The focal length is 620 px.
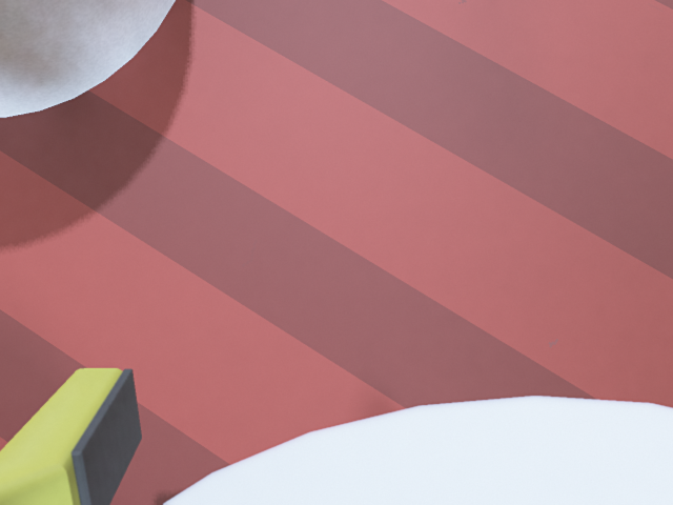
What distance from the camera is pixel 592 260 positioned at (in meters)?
0.131

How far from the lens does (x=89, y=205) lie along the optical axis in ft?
0.447

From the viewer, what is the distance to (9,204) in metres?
0.137

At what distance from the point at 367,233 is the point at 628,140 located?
0.059 metres

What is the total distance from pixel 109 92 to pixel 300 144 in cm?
4.6

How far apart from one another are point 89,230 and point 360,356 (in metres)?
0.066

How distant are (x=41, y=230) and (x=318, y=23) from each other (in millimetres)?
78

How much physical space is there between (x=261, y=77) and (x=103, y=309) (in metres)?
0.062

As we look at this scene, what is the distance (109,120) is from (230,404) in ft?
0.227

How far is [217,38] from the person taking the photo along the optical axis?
140mm

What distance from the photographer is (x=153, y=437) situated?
0.130 meters

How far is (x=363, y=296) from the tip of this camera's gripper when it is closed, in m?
0.041

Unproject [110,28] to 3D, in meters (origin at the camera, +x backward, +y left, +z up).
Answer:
(-0.127, 0.047, 0.047)

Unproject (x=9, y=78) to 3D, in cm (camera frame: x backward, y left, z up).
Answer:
(-12.3, 6.6, 3.5)

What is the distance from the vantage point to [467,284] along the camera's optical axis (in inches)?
5.16

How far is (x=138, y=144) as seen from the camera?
13.8cm

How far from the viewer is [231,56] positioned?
0.456ft

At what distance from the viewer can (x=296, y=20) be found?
139 mm

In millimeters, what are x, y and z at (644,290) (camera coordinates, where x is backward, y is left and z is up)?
(-129, -64, -8)
